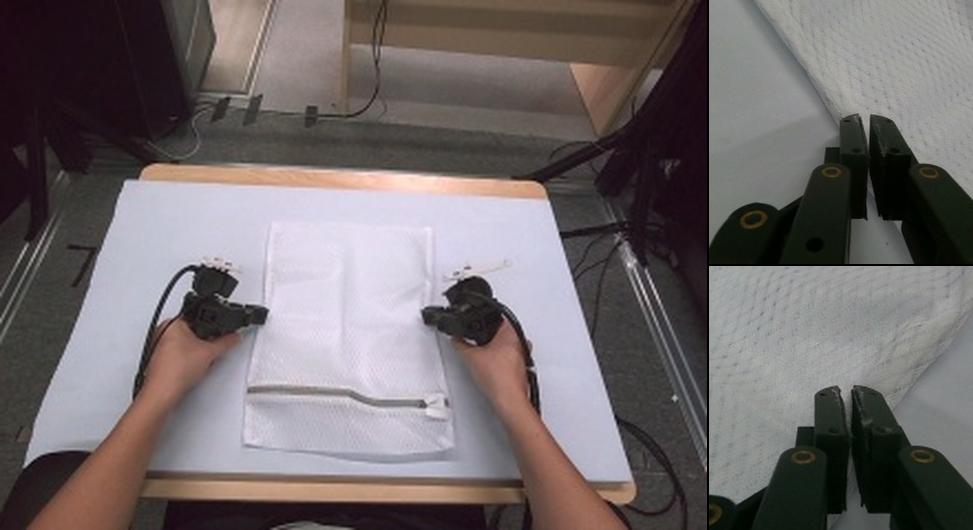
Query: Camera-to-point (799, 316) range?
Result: Approx. 13.5 centimetres
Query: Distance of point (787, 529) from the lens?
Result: Approx. 4.9 centimetres
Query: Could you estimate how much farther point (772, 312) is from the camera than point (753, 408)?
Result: Approx. 2.8 centimetres
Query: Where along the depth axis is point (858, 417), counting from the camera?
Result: Approx. 8.6 centimetres
